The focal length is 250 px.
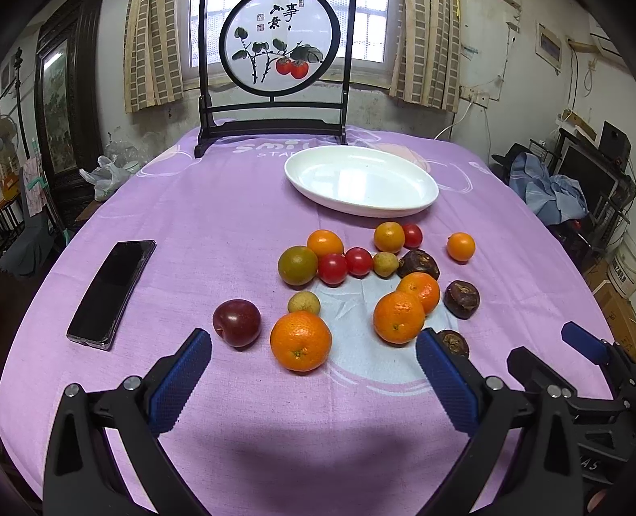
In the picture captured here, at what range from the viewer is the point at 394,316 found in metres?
0.18

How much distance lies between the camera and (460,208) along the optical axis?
15.08 inches

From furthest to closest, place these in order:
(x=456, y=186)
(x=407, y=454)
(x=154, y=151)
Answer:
1. (x=154, y=151)
2. (x=456, y=186)
3. (x=407, y=454)

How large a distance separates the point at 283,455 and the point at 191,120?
1389mm

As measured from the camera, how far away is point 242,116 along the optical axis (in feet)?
3.44

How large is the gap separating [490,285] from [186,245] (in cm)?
38.5

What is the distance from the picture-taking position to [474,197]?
41.9cm

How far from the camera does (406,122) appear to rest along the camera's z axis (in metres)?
1.07

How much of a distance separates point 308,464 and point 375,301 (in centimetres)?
16.1

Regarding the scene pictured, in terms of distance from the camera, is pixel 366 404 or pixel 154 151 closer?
pixel 366 404

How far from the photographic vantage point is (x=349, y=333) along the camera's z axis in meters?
0.21

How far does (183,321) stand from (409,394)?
0.684ft

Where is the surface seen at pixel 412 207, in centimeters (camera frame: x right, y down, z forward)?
(12.3, -6.5, 30.1)

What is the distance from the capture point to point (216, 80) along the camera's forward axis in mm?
900

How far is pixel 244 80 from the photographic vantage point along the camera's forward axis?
1.554 feet

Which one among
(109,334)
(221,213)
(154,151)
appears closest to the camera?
(109,334)

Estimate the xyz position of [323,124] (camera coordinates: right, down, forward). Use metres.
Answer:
(0.014, -0.324, 0.542)

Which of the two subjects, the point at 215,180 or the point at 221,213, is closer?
the point at 221,213

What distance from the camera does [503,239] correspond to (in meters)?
0.33

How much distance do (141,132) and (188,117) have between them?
1.080 feet

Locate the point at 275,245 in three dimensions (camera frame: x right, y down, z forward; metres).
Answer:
(-0.050, -0.015, 0.286)

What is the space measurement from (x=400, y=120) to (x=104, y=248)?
1.28 meters

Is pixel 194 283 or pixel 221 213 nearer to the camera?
pixel 194 283
